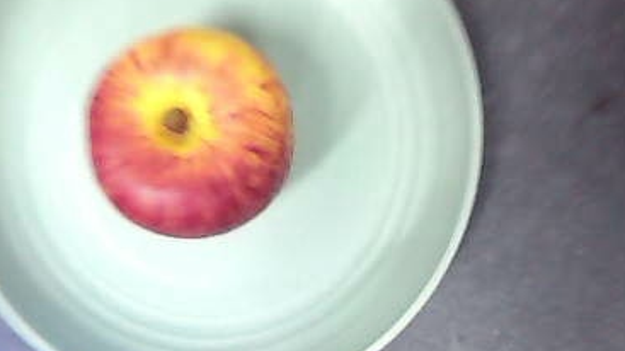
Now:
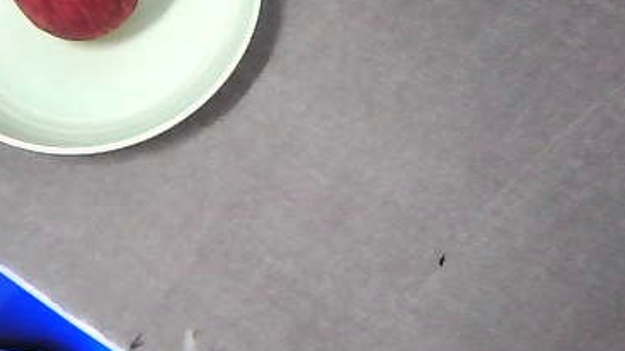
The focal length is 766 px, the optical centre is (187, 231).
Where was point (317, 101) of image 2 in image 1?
[517, 324]
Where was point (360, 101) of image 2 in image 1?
[577, 331]
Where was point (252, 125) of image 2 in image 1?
[421, 348]
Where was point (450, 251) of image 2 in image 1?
out of view
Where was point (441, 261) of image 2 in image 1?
out of view
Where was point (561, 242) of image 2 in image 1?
out of view
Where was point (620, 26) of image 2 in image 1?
out of view
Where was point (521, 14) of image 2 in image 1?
out of view
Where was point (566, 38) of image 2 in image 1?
out of view
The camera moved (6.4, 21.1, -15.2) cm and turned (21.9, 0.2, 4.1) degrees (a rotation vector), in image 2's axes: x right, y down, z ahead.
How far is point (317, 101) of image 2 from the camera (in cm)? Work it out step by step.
Same point in image 1: (517, 324)
Lens distortion: small
Corrected for the turn = (517, 324) rotated by (-21.9, -0.2, -4.1) degrees = (573, 623)
Disparity in y = 623 - 101 = 522 px
Pixels from centre = 623 - 231 = 392 px
Depth = (focal length * move down - pixels from centre * move ahead) / disparity = (766 * 21.1 - 392 * (-15.2)) / 522 = (16162.6 - (-5958.4)) / 522 = 22121 / 522 = 42.4 cm
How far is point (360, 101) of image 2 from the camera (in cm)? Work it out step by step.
Same point in image 1: (577, 331)
Lens distortion: small
Corrected for the turn = (577, 331) rotated by (-21.9, -0.2, -4.1) degrees = (642, 626)
Disparity in y = 626 - 101 = 525 px
Pixels from centre = 626 - 231 = 395 px
Depth = (focal length * move down - pixels from centre * move ahead) / disparity = (766 * 21.1 - 395 * (-15.2)) / 525 = (16162.6 - (-6004)) / 525 = 22166.6 / 525 = 42.2 cm
